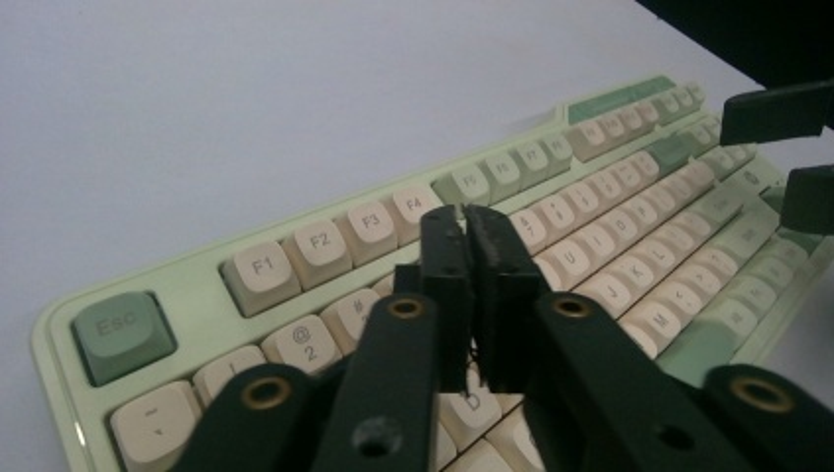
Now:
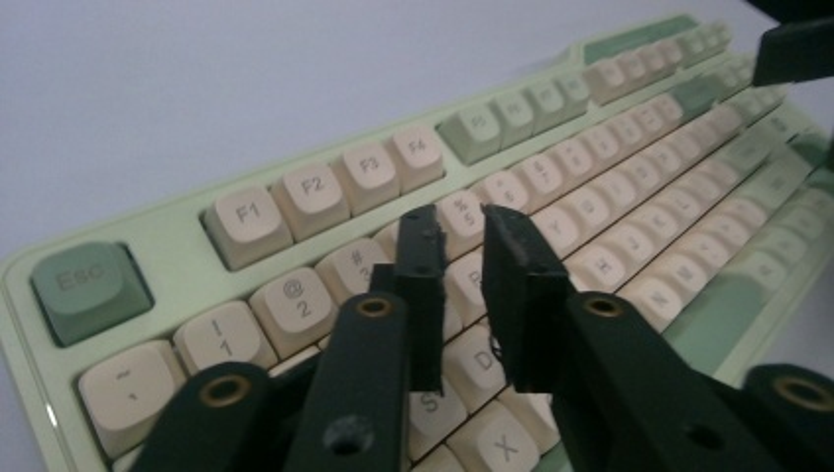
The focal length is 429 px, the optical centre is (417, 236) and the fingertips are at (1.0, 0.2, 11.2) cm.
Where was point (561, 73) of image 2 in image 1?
[546, 134]
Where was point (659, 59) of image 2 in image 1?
[637, 119]
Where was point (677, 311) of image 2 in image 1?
[653, 356]
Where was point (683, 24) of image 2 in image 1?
[659, 85]
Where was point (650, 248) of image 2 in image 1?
[627, 297]
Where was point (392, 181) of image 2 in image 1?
[391, 236]
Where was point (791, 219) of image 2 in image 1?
[762, 268]
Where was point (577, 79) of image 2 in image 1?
[560, 139]
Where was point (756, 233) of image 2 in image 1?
[728, 281]
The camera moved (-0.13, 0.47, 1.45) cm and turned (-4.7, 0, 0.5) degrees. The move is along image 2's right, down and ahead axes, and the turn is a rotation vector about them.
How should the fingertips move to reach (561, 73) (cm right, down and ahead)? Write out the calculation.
Match in image 1: (546, 134)
Lens distortion: small
With the camera's turn undone = (546, 134) rotated by (4.7, 0, -0.5) degrees = (548, 95)
Disparity in y = 95 - 73 = 22 px
Pixels from centre = 95 - 236 = -141 px
Depth = (focal length * move down - pixels from centre * move ahead) / disparity = (429 * 0.47 - (-141) * 1.45) / 22 = (201.63 - (-204.45)) / 22 = 406.08 / 22 = 18.5 cm
Right of the camera = (x - centre x) * depth / focal length = (561 - 417) * 18.5 / 429 = 6.2 cm
Down from the camera = (y - centre y) * depth / focal length = (73 - 236) * 18.5 / 429 = -7.0 cm
Offset = (right, down, depth) - fingertips = (6.2, -7.0, 18.5) - (1.0, 0.2, 11.2) = (5.2, -7.2, 7.3) cm
Is that point where the fingertips would close? no
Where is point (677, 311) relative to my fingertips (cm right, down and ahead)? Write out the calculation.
Match in image 1: (653, 356)
Lens distortion: small
With the camera's turn undone = (653, 356) rotated by (4.7, 0, -0.5) degrees = (649, 317)
Disparity in x = 649 - 677 = -28 px
Pixels from centre = 649 - 417 = 232 px
Depth = (focal length * move right - pixels from centre * move ahead) / disparity = (429 * (-0.13) - 232 * 1.45) / (-28) = (-55.77 - 336.4) / (-28) = -392.17 / (-28) = 14.0 cm
Right of the camera = (x - centre x) * depth / focal length = (677 - 417) * 14.0 / 429 = 8.5 cm
Down from the camera = (y - centre y) * depth / focal length = (311 - 236) * 14.0 / 429 = 2.4 cm
Offset = (right, down, depth) - fingertips = (8.5, 2.4, 14.0) - (1.0, 0.2, 11.2) = (7.5, 2.2, 2.8) cm
Is that point where the fingertips would close? no
